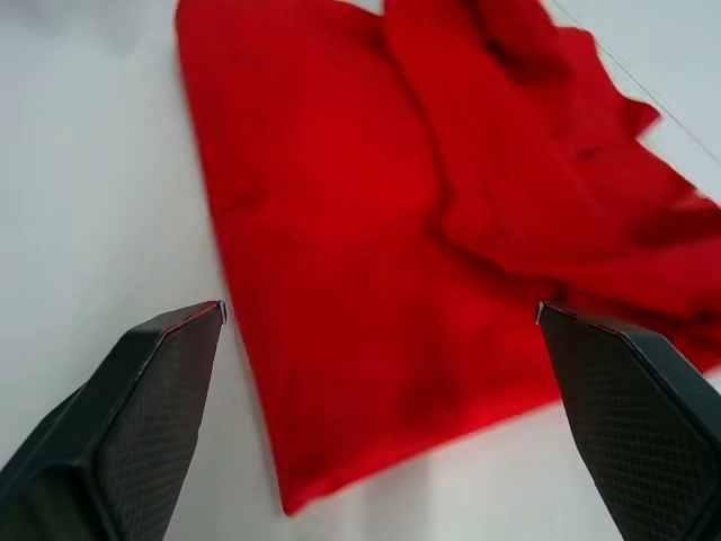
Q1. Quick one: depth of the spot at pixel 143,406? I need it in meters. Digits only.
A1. 0.064

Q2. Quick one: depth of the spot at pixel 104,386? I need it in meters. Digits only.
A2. 0.062

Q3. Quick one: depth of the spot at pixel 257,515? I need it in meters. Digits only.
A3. 0.108

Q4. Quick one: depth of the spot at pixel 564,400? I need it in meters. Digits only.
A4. 0.090

